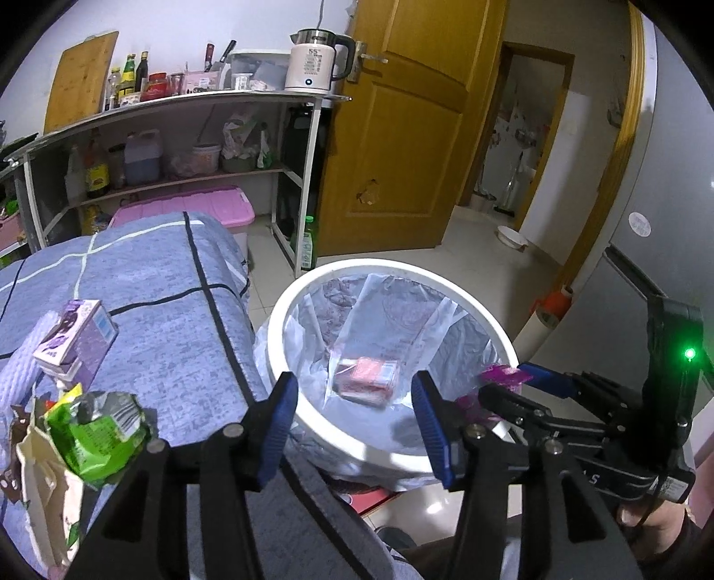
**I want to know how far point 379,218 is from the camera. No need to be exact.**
Close to 127 cm.

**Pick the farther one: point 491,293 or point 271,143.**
Point 491,293, it's more distant.

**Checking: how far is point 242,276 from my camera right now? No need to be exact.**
About 43 cm from the camera.

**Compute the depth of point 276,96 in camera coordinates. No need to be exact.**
Roughly 66 cm from the viewpoint.

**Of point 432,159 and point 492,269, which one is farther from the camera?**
Point 492,269 is farther.

